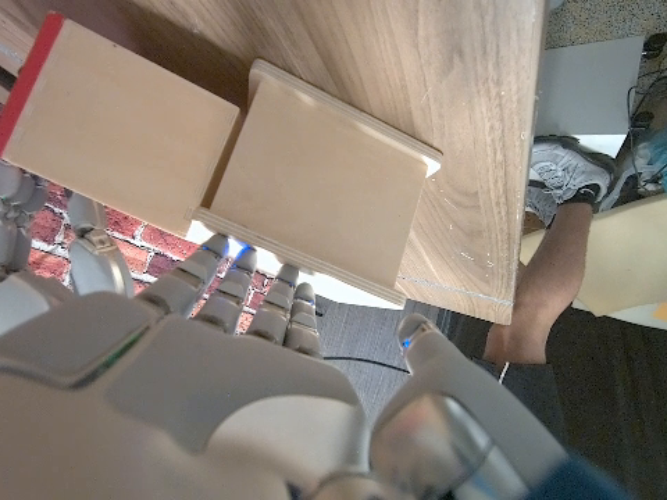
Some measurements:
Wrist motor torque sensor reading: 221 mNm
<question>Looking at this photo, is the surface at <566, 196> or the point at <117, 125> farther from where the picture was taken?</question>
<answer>The surface at <566, 196>.</answer>
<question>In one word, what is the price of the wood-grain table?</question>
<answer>Unknown; the photo can't tell.</answer>
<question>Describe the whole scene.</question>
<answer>Metallic-looking robot hands reach toward pale, flat-sided objects on a wood-grain table, one of them with a red edge. A red brick pattern shows behind the fingers. On the right, a person's bare lower leg and foot can be seen beside the table.</answer>
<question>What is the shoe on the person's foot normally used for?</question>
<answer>Protecting the foot while walking</answer>
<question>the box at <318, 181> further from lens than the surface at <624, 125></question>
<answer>No.</answer>
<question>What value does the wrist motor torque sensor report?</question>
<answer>The wrist motor torque sensor reports 221 mNm.</answer>
